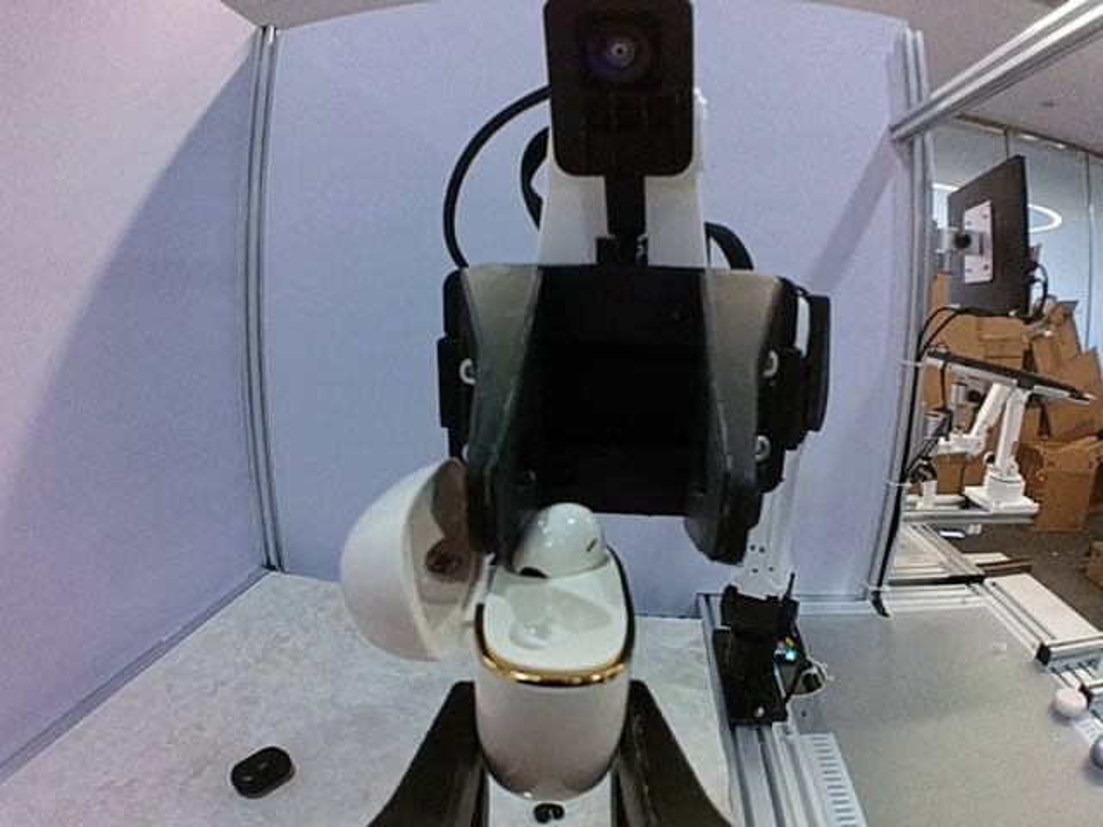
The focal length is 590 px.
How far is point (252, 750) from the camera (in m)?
0.48
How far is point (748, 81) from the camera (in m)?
0.72
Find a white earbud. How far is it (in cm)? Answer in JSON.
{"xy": [560, 543], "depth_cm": 8.8}
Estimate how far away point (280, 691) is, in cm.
59.0
